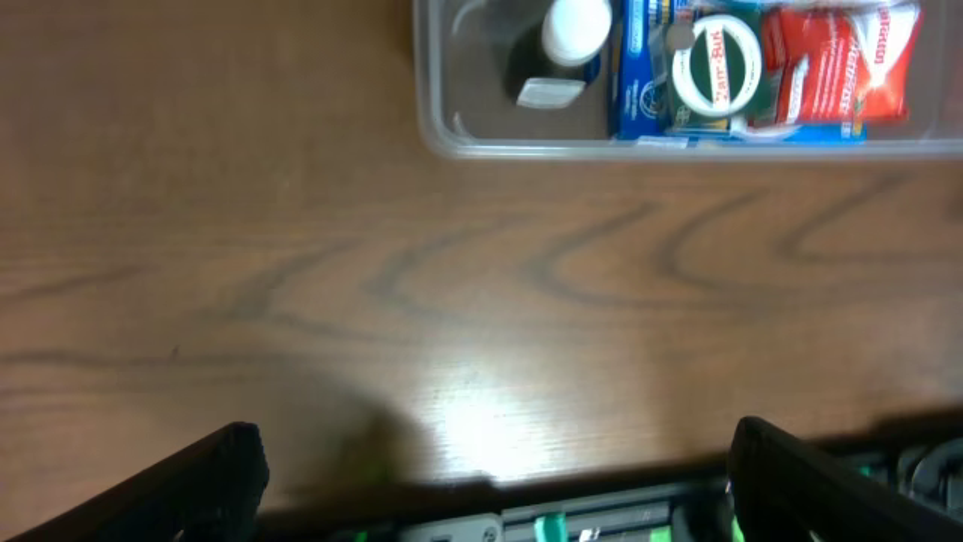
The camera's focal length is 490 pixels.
Prompt: Operator question: how far should I jog the arm left/right and up/down to center on the red medicine packet near (840, 51)?
A: left 20 cm, down 6 cm
B: right 20 cm, up 6 cm
C: left 20 cm, up 6 cm
D: right 20 cm, down 6 cm
Response: B

Prompt: Suppose you drive the end effector forward by 10 cm. Would you still come up short of the red medicine packet near (840, 51)?
A: No
B: Yes
Response: B

